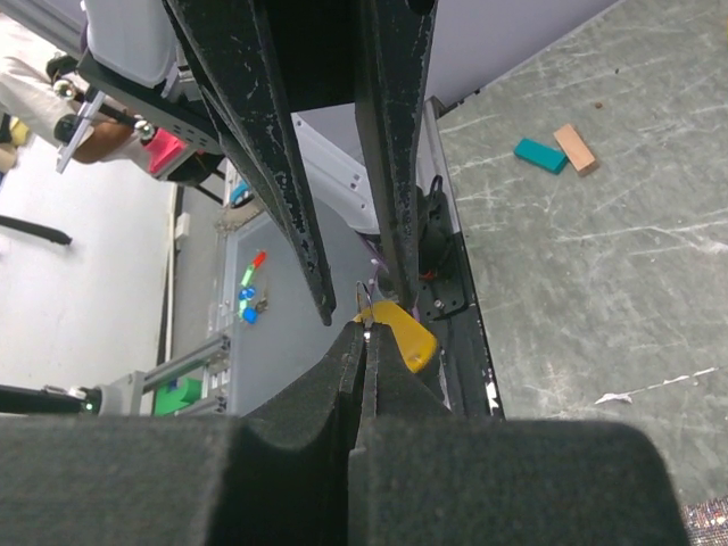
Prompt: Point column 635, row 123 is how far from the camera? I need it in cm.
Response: 58.0

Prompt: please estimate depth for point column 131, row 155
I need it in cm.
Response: 152.4

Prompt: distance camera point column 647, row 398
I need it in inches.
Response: 18.4

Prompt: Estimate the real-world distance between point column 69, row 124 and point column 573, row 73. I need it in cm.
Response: 89.0

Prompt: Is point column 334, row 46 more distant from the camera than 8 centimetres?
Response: yes

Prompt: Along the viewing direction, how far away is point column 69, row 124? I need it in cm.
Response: 94.7

